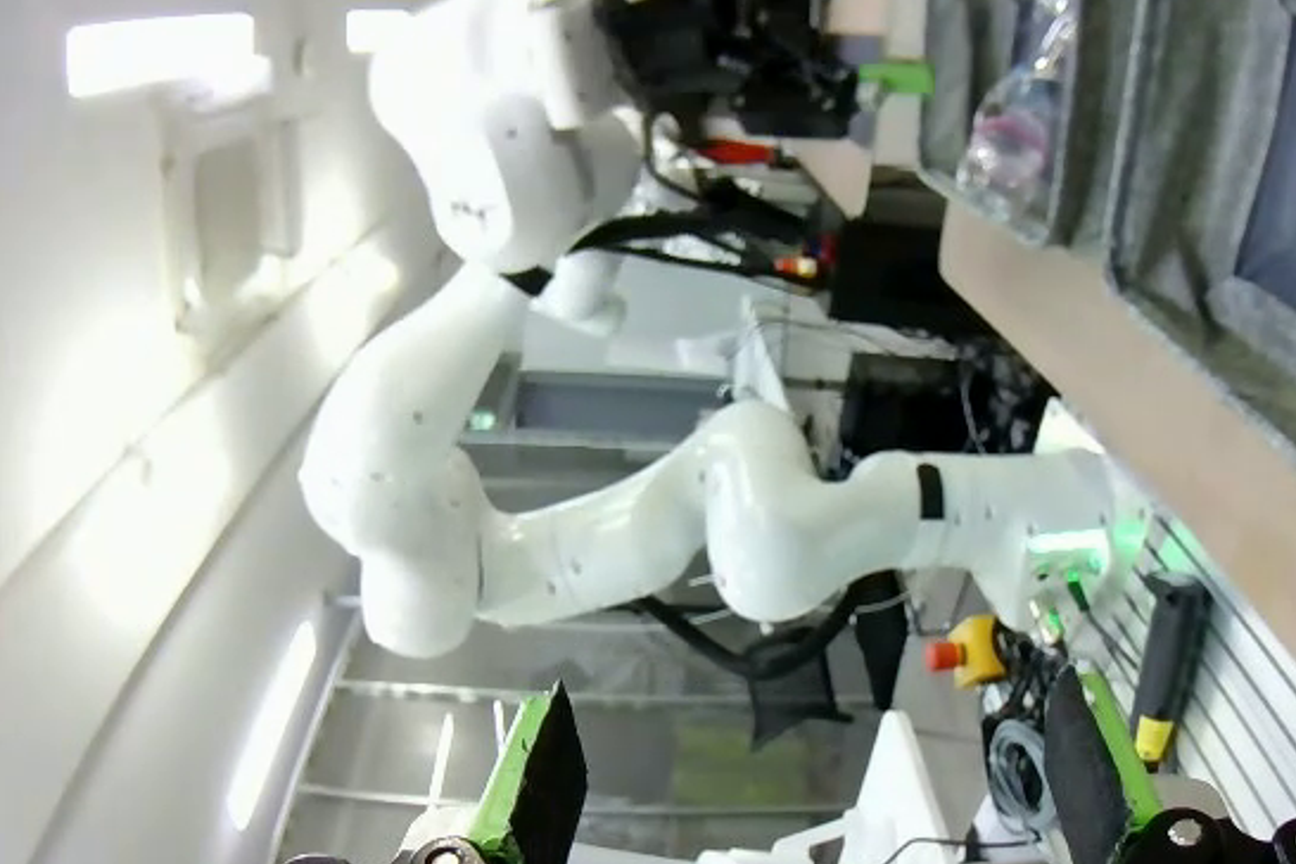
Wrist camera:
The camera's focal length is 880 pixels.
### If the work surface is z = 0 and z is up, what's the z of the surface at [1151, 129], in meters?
0.059 m.

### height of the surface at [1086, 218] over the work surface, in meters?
0.039 m.

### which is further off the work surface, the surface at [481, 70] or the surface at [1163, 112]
The surface at [481, 70].

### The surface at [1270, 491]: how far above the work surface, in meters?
0.000 m.

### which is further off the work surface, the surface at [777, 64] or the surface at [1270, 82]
The surface at [777, 64].

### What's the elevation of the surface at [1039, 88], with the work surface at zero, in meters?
0.049 m.

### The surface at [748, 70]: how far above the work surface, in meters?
0.277 m.

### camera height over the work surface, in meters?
0.326 m.

